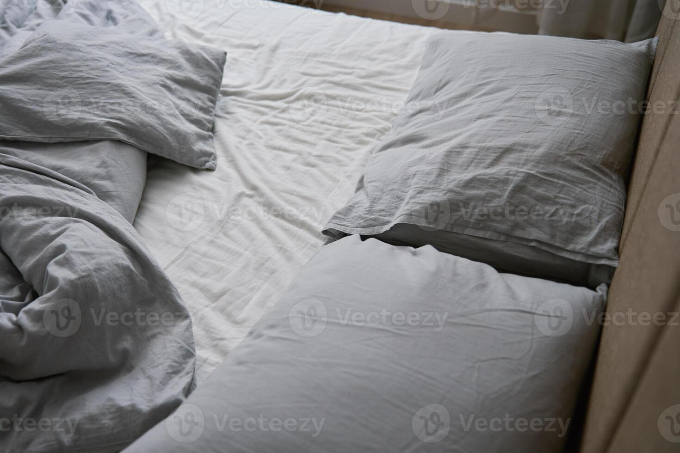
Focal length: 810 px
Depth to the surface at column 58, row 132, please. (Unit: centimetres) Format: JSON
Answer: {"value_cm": 153.8}
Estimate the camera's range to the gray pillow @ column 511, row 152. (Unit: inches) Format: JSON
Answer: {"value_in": 53.8}
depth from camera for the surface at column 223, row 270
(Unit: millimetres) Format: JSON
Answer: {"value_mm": 1453}
